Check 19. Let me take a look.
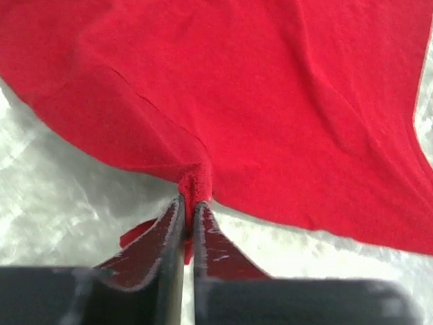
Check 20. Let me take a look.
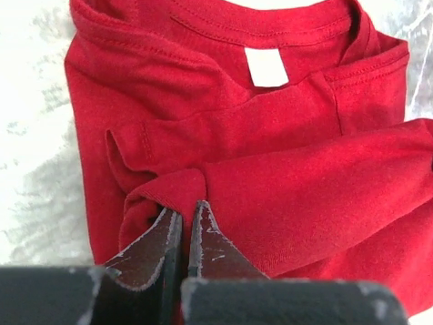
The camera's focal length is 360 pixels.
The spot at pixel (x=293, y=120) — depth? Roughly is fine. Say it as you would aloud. Two hundred twenty-nine millimetres
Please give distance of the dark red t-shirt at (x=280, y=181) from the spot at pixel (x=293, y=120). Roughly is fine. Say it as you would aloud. Seventy-one millimetres
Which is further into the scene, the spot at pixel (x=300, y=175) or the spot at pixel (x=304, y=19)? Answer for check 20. The spot at pixel (x=304, y=19)
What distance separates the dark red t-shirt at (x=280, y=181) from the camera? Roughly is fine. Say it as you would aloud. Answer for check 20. One hundred seventy-one millimetres
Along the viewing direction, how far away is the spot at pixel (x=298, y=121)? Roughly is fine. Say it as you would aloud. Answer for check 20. Two hundred thirty-one millimetres
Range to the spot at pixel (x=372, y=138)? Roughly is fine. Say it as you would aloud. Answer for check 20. One hundred ninety-five millimetres
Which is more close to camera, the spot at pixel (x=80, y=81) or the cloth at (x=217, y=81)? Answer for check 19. The spot at pixel (x=80, y=81)
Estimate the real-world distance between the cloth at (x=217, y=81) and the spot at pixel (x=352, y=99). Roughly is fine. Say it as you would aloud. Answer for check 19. Two hundred three millimetres
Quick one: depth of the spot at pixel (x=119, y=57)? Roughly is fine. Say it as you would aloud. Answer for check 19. Three hundred thirty-four millimetres
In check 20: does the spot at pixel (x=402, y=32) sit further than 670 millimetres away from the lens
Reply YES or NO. NO
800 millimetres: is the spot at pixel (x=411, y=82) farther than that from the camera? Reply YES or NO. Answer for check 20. NO
